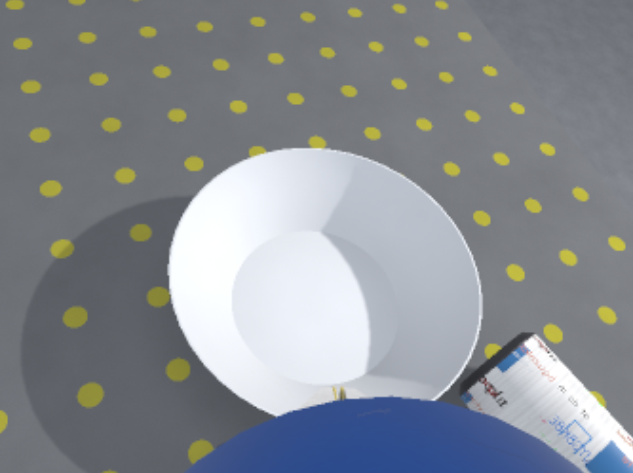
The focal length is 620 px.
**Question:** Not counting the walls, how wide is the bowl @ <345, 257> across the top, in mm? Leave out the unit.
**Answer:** 166

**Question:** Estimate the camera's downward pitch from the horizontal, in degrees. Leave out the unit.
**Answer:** 55

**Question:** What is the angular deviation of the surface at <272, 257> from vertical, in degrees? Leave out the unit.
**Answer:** 90

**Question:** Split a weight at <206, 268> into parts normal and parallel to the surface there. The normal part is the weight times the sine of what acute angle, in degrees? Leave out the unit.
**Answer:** 43

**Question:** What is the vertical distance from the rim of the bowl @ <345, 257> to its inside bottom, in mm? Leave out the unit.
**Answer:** 39

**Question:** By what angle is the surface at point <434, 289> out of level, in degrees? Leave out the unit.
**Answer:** 48

